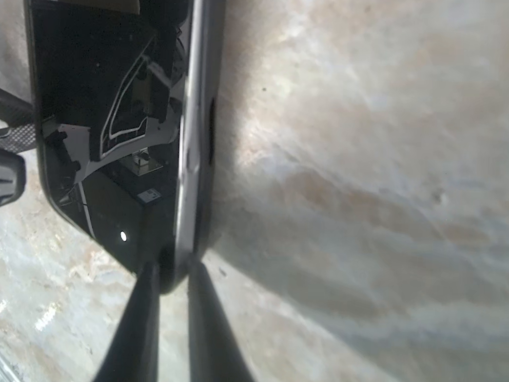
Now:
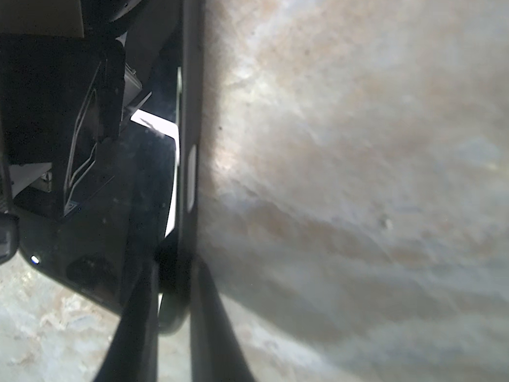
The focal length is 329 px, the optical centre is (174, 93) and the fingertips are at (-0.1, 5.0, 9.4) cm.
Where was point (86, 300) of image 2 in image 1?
[112, 257]
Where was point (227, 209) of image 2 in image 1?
[265, 173]
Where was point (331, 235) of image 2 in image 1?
[376, 207]
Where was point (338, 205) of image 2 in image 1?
[387, 176]
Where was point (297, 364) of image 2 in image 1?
[325, 337]
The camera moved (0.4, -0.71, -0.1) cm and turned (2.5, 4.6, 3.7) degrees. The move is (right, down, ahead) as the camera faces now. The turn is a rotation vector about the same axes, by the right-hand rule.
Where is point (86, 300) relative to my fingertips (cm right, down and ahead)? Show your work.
Same point in image 1: (112, 257)
Lens distortion: small, but non-square pixels can throw off triangulation
Depth ≈ 12.9 cm
Right of the camera ≈ -3.4 cm
Down from the camera ≈ 7.6 cm
Offset = (right, down, depth) − fingertips = (-3.4, 7.6, 12.9) − (-0.1, 5.0, 9.4) = (-3.3, 2.6, 3.5) cm
Between the fingers? no
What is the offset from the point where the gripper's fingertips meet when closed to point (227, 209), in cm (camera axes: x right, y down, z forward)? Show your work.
Same point in image 1: (265, 173)
Lens distortion: small, but non-square pixels can throw off triangulation
Depth ≈ 9.0 cm
Right of the camera ≈ 1.5 cm
Down from the camera ≈ 3.0 cm
Offset = (right, down, depth) − fingertips = (1.5, 3.0, 9.0) − (-0.1, 5.0, 9.4) = (1.6, -2.0, -0.4) cm
Between the fingers? no
